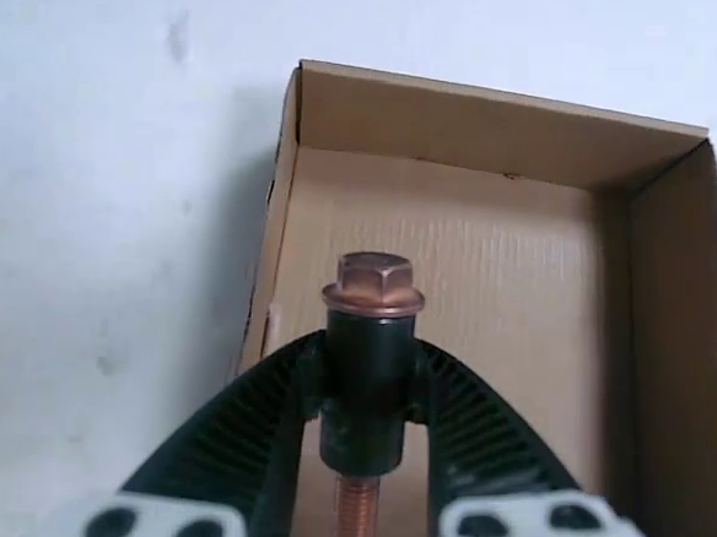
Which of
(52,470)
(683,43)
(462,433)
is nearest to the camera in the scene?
(462,433)

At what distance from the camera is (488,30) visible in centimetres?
24.8

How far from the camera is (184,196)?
217mm

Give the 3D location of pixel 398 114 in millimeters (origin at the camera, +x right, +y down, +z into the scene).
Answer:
(15, -57, 203)

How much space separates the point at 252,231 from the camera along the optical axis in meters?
0.216

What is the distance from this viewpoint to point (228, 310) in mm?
208

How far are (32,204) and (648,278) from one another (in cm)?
23.8

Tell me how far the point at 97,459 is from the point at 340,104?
0.149m

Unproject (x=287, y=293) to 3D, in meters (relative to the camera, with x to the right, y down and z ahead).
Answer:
(-0.027, 0.010, 0.211)

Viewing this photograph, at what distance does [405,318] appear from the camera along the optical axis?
0.120 m

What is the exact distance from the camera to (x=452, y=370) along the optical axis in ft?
0.393

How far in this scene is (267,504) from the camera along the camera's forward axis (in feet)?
0.276

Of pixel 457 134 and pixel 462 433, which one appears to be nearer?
pixel 462 433

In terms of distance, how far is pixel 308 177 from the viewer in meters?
0.225

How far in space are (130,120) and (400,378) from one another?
0.541ft

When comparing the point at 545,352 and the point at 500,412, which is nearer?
the point at 500,412

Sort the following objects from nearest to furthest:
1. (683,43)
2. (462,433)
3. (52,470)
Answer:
(462,433) → (52,470) → (683,43)

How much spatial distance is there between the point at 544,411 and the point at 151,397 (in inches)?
5.57

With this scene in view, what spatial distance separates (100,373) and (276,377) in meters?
0.113

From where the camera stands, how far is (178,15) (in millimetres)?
236

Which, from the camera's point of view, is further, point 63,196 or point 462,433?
point 63,196

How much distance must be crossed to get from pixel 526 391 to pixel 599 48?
0.160 metres

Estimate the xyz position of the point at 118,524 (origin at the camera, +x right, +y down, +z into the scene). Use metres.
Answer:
(-0.032, 0.034, 0.075)
